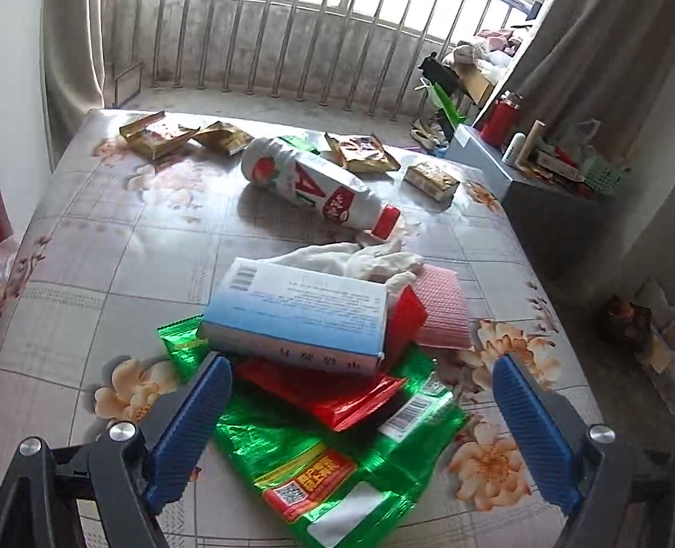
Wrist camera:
dist the table at <80, 245> to the white-and-blue carton at <298, 310>? Roughly is fine. Don't use digits.
Answer: twenty-five centimetres
Tell me the distance from the camera to the white-and-blue carton at <298, 310>. Roughly is fine. Don't use digits.
Answer: twenty-six centimetres
camera to the table at <80, 245> distance pls
Roughly is fine. Don't use digits.
Answer: thirty-one centimetres
From this vantage point, how far off is the red wrapper at <321, 392>? Roughly is fine. Don't use digits.
Answer: twenty-four centimetres
Find the distance between the red wrapper at <321, 392> and the toppled white bottle at <316, 188>. Roughly is fine. Don't use digits.
Answer: twenty-three centimetres
Which is at a greater distance from the camera, the green wrapper at <340, 463> or the toppled white bottle at <316, 188>?
Answer: the toppled white bottle
